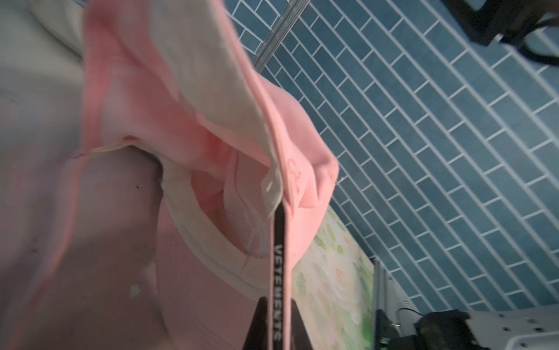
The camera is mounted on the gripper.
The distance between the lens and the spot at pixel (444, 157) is 52 cm.
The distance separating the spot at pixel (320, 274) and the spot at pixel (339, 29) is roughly 63 cm.
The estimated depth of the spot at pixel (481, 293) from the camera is 54 cm.
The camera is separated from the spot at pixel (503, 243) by 49 cm.
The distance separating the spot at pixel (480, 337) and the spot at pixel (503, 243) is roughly 37 cm.
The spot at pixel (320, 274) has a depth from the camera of 38 cm.
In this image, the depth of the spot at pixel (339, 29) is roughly 57 cm.
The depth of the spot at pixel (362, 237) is 66 cm.
